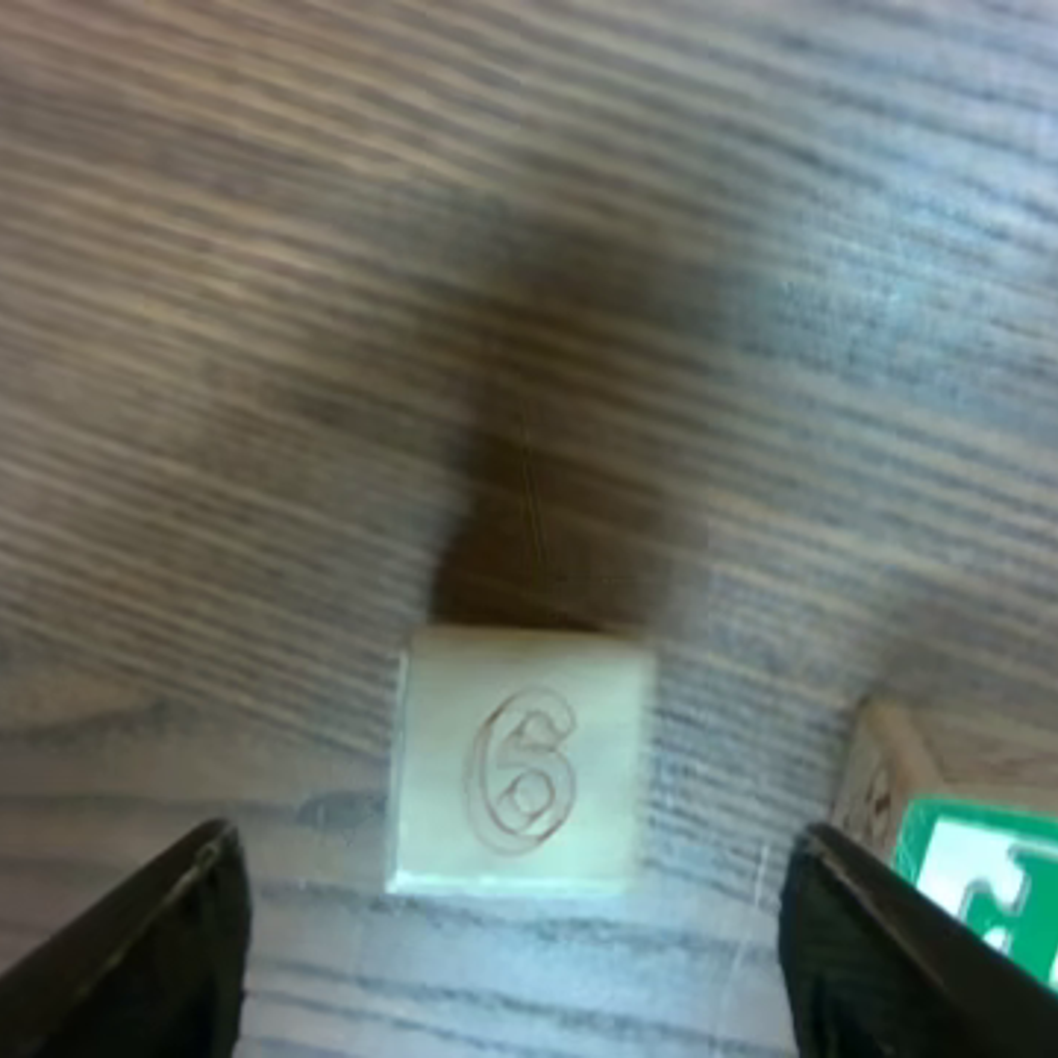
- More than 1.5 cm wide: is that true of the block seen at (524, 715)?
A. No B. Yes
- B. Yes
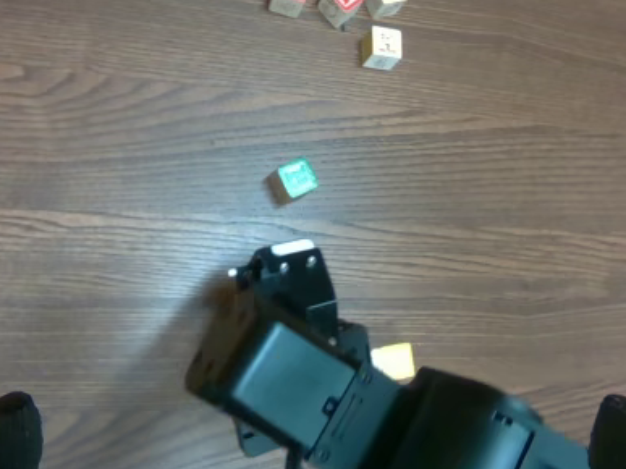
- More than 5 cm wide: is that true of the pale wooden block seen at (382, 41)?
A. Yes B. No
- B. No
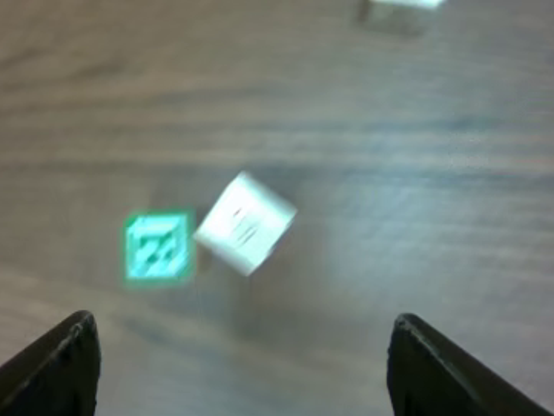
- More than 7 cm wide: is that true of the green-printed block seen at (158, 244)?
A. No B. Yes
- A. No
